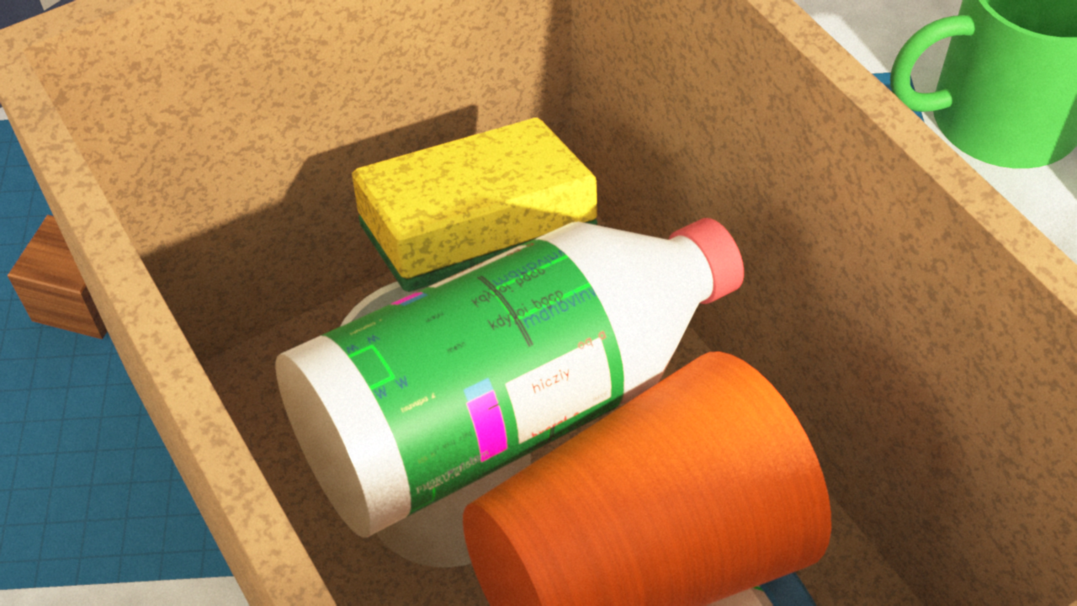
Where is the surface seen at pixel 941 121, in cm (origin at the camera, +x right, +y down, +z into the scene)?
(21.9, -9.9, 76.1)

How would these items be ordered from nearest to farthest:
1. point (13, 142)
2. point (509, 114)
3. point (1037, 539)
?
point (1037, 539), point (509, 114), point (13, 142)

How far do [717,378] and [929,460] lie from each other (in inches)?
4.48

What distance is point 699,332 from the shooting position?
0.680 meters

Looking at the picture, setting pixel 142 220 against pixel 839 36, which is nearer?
pixel 142 220

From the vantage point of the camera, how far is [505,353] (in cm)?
46.1

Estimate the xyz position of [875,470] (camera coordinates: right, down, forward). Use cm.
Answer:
(14.0, 7.0, 58.2)

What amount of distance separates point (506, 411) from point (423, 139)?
225mm

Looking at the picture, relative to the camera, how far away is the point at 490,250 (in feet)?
1.854

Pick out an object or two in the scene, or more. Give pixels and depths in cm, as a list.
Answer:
- mug (1001, 80): 70.4 cm
- cup (659, 501): 45.0 cm

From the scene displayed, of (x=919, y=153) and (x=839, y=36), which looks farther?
(x=839, y=36)

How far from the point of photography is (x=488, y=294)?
0.472 meters

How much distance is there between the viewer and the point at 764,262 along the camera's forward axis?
1.925 ft

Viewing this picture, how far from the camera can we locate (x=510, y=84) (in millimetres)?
658

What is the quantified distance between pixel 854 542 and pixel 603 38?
0.250 m

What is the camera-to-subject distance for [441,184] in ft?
1.867

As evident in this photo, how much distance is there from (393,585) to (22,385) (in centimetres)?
21.6

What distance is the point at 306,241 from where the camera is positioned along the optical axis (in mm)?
658
